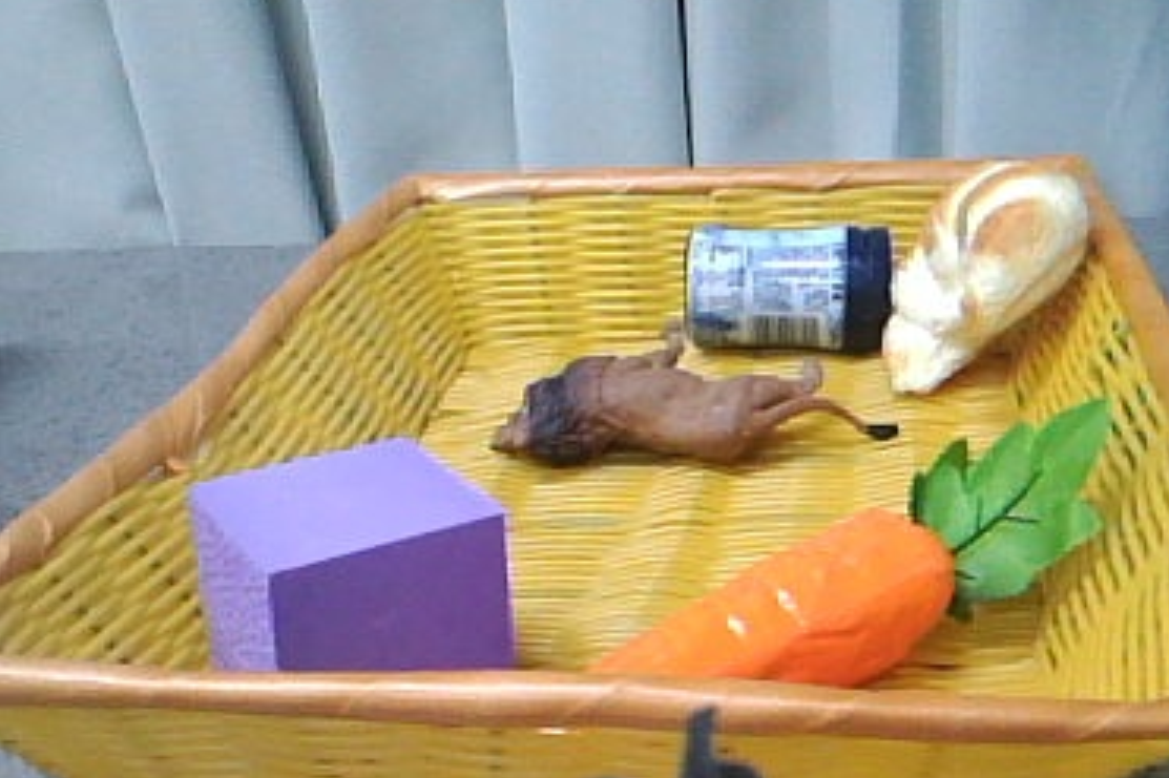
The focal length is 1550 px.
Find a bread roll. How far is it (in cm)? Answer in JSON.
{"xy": [984, 269], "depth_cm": 50.2}
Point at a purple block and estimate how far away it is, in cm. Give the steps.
Pixel: (351, 555)
Endpoints: (196, 554), (508, 554)
Size in the image = 508 - 196 = 312 px
Physical size ~ 7.3 cm
Depth = focal length * physical size / size in the image = 1550 * 7.3 / 312 = 36.3 cm
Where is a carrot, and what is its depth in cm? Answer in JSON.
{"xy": [795, 609], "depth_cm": 36.4}
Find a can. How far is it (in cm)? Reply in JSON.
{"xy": [789, 288], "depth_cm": 60.1}
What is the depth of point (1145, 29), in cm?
72.2
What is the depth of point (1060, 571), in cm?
42.0
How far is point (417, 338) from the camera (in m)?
0.600
